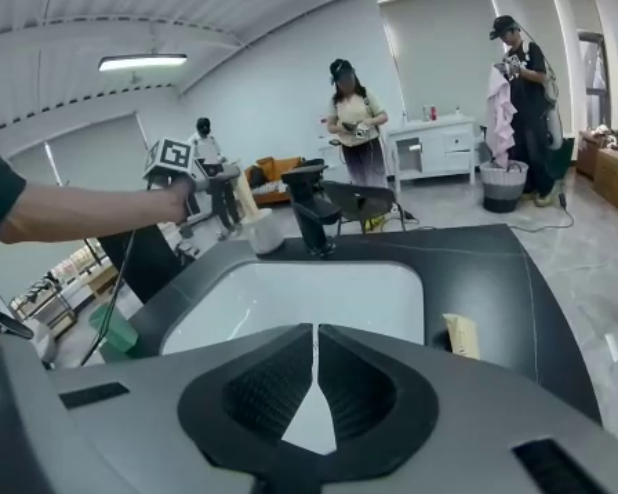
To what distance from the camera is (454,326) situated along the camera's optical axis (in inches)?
7.87

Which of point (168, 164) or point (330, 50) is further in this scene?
point (330, 50)

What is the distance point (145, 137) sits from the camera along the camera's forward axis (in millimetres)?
2977

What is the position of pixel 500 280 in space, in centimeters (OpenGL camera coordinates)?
(28.2, -5.9, -24.4)

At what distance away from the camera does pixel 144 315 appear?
1.460ft

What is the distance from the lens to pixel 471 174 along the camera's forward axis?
6.484ft

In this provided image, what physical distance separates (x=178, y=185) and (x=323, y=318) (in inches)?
13.68

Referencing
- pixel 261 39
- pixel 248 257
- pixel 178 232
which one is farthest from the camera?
pixel 178 232

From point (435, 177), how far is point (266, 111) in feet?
9.191

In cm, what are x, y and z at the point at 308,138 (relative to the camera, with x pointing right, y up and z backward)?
(-2.4, 168.2, -297.7)

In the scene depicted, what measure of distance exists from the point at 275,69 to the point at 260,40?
22.73 inches

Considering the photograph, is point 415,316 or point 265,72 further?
point 265,72

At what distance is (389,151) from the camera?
2.202m

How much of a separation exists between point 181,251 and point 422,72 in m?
3.569

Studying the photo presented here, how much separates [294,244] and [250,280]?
0.137 metres

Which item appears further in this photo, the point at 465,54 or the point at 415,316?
the point at 465,54

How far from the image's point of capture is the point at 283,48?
2275 millimetres

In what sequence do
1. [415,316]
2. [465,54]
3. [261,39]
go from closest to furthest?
[415,316] → [465,54] → [261,39]

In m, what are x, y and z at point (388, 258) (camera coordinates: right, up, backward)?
(0.150, -0.024, -0.381)

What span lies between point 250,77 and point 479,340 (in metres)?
3.956

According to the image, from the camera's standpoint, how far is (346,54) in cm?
208.0

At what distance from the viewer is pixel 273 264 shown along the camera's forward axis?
48.9cm

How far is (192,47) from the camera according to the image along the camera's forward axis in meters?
2.098
